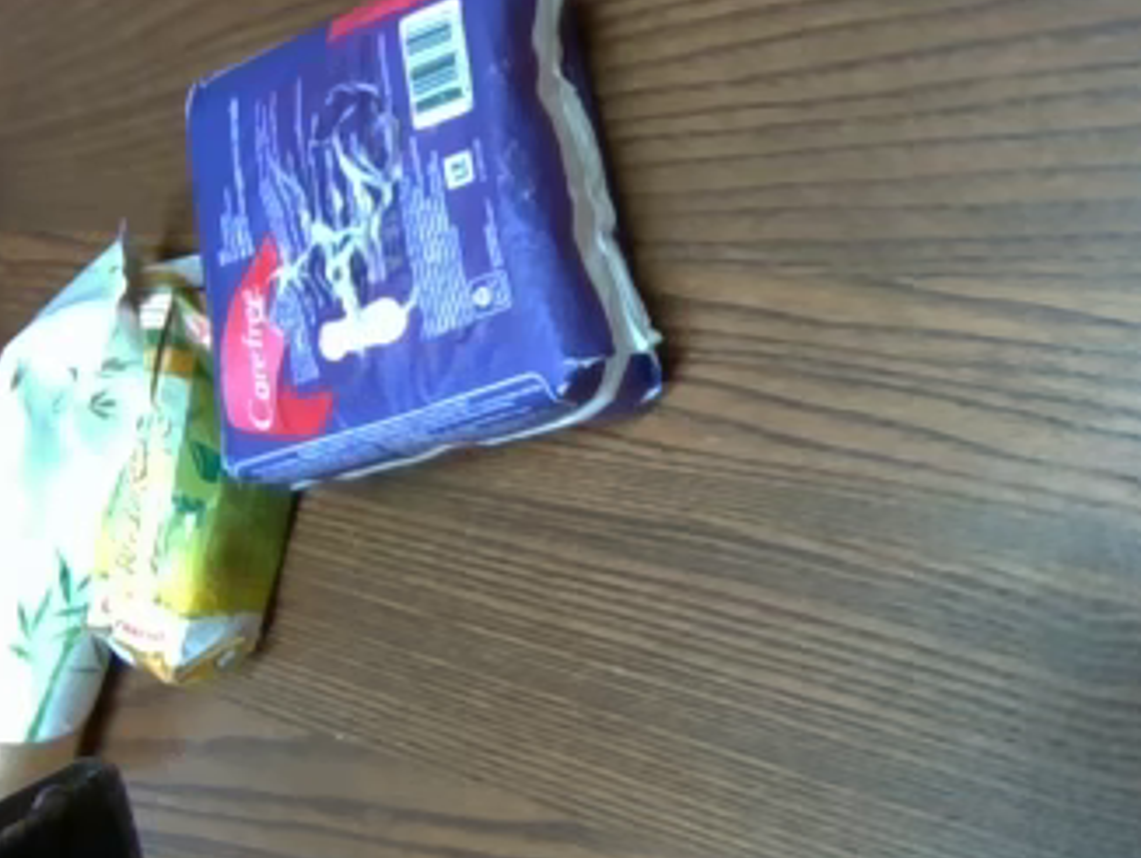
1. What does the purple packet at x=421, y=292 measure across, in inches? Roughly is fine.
5 inches wide.
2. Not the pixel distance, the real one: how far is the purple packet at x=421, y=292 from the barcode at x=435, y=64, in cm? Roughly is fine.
I'd say 6 centimetres.
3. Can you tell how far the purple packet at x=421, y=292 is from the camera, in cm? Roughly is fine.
The purple packet at x=421, y=292 sits about 29 centimetres away.
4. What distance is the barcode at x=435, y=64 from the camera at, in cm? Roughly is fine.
30 centimetres.
